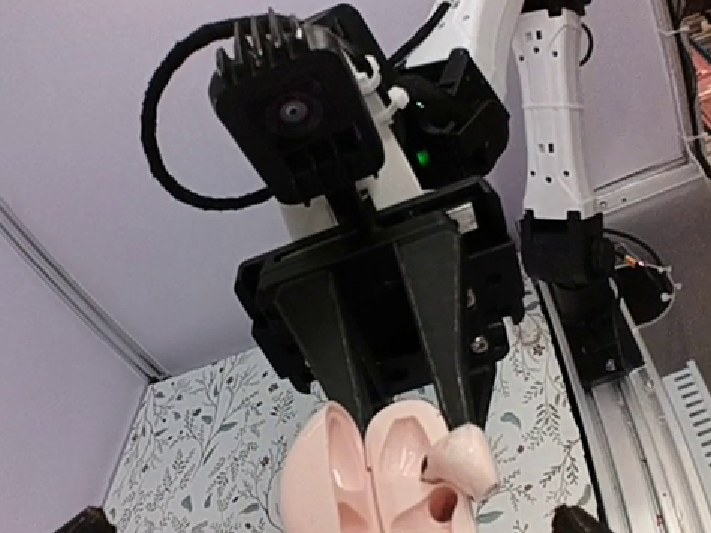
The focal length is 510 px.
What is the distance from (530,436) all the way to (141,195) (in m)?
0.625

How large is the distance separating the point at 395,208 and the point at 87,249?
0.769 metres

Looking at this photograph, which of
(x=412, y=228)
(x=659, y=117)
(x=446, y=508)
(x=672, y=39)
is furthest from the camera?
(x=659, y=117)

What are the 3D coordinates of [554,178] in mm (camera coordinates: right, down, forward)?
(183, -81, 442)

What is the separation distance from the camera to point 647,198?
2.038ft

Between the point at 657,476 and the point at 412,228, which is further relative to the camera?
the point at 657,476

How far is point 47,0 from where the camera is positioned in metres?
0.542

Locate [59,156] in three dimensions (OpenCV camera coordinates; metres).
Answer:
(-0.454, -0.174, 0.684)

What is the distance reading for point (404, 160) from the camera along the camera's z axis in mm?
182

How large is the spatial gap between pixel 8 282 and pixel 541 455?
32.39 inches

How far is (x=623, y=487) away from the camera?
37.7 centimetres

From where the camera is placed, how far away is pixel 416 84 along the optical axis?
0.286 m

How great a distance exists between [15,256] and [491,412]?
0.790 metres

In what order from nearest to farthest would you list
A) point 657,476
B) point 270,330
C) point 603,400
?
point 270,330, point 657,476, point 603,400

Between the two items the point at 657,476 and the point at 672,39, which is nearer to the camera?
the point at 657,476

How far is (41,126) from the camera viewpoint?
2.144 ft

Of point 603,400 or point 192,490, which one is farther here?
point 192,490

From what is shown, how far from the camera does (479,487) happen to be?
10.2 cm

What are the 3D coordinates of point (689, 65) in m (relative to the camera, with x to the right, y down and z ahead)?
(0.435, -0.263, 0.534)

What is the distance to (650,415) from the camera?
0.413 m

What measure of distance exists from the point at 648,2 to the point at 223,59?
631 mm

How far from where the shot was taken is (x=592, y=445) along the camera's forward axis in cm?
42.7

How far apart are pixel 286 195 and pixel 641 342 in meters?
0.471
